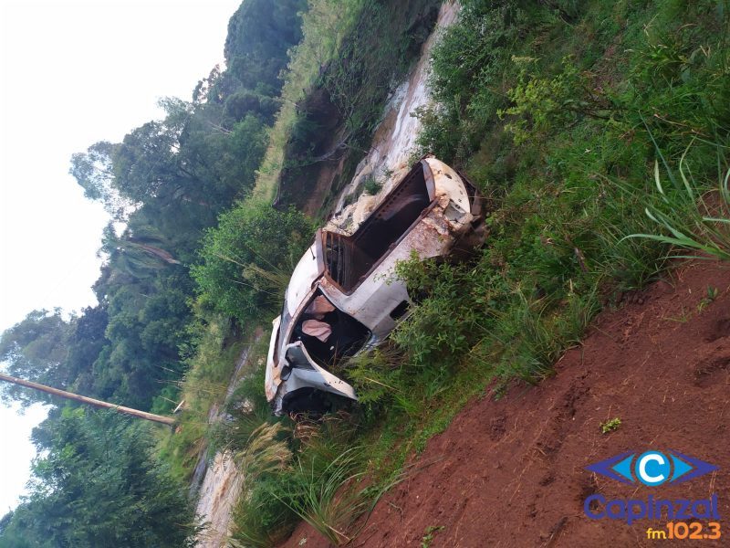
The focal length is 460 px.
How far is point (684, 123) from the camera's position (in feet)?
9.87

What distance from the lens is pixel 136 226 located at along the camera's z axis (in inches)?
939

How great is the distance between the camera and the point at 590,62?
5074mm

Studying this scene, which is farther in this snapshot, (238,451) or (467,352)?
(238,451)

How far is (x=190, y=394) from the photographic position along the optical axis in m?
14.7

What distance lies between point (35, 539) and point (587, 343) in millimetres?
7556

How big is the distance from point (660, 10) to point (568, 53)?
1.42 m

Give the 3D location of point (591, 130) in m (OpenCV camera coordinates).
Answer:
(2.13, -1.35, 4.31)

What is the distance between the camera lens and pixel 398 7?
10.6 m

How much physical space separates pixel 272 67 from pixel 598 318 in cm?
2717

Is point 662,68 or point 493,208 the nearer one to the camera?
point 662,68

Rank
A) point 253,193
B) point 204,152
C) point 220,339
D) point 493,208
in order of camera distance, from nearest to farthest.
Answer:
point 493,208, point 220,339, point 253,193, point 204,152

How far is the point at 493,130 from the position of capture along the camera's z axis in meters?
6.70

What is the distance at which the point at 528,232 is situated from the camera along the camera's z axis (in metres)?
4.34

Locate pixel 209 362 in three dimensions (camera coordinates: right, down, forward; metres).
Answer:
(-4.68, 2.65, 13.80)

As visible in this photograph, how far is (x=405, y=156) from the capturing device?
29.6 feet

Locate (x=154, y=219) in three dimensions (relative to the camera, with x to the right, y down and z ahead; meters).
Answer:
(-10.52, -2.71, 22.92)

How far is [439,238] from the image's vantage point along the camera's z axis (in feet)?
16.9

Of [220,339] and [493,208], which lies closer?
[493,208]

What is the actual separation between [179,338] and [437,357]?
19011 mm

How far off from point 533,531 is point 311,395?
14.2 feet

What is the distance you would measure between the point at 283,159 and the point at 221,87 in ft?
59.2

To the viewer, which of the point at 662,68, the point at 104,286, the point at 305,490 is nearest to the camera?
the point at 662,68
